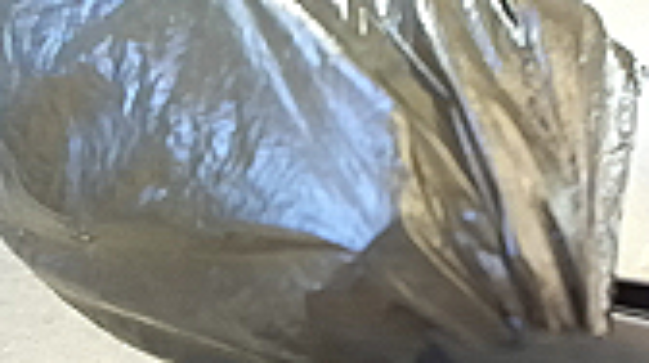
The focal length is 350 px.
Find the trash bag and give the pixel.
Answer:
[241,144]

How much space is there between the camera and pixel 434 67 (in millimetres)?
119

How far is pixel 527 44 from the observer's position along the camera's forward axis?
0.403 feet

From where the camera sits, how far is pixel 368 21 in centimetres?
12.2

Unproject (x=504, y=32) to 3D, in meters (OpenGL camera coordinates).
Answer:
(0.062, 0.052, -0.121)

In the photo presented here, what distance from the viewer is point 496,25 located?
121 millimetres

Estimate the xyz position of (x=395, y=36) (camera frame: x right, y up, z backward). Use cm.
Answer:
(2.5, 5.0, -12.1)

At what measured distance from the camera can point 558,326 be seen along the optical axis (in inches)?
4.62

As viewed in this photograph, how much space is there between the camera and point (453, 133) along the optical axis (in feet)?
0.386

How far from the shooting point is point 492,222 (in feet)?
0.379

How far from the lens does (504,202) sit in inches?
4.53

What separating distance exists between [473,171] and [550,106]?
0.126 feet
